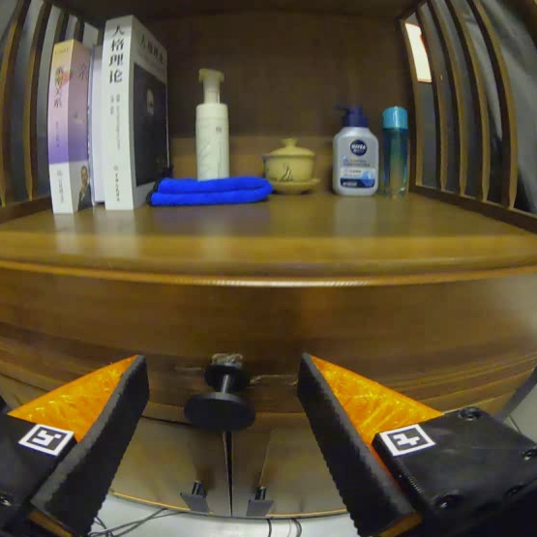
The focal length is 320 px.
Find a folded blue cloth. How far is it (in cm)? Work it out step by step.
Pixel: (210, 187)
Edges: (151, 193), (272, 188)
Apparent size = √((272 − 151)² + (193 − 188)²) = 121 px
Actual size ≈ 13.5 cm
Distance = focal length × actual size / apparent size = 320 × 13.5 / 121 = 35.7 cm
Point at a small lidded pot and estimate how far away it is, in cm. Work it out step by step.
Pixel: (290, 164)
Edges: (265, 169), (316, 163)
Apparent size = √((316 − 265)² + (169 − 163)²) = 51 px
Actual size ≈ 6.9 cm
Distance = focal length × actual size / apparent size = 320 × 6.9 / 51 = 43.3 cm
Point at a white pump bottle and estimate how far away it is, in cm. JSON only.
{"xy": [212, 129], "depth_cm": 38.5}
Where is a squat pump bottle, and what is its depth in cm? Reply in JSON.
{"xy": [355, 156], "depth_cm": 38.2}
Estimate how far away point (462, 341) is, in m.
0.15
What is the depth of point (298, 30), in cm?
41.4
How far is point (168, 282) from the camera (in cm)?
15.6
